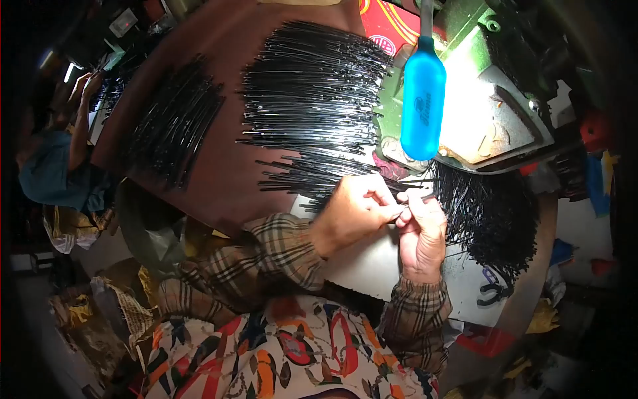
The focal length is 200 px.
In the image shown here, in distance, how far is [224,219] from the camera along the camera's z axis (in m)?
0.304

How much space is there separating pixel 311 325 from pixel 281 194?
0.206 m

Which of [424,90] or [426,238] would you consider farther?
[426,238]

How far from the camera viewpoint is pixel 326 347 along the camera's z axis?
0.231 meters

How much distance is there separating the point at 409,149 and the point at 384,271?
24.3cm

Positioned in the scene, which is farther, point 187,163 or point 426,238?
point 187,163

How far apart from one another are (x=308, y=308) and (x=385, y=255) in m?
0.161

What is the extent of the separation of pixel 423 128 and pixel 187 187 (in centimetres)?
35.1

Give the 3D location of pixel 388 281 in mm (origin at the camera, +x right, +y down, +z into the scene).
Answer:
(121, 120, 315)

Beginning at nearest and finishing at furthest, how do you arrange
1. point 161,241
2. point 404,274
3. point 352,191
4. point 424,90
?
1. point 424,90
2. point 352,191
3. point 404,274
4. point 161,241

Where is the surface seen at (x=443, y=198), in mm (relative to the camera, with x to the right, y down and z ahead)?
(233, -23, 321)

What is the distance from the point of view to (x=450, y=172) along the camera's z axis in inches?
12.54

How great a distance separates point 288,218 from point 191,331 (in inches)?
7.00

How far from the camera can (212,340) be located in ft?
0.534

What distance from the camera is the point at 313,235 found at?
0.217m

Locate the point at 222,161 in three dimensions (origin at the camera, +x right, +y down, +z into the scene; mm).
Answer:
(-158, -82, 308)

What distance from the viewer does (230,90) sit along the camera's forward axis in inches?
12.30

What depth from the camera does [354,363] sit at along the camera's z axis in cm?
20.6

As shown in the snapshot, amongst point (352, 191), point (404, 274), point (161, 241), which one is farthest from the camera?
point (161, 241)

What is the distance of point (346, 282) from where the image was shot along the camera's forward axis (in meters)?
0.310

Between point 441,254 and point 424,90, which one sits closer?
point 424,90

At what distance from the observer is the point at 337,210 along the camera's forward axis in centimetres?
22.1

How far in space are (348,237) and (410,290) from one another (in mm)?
149
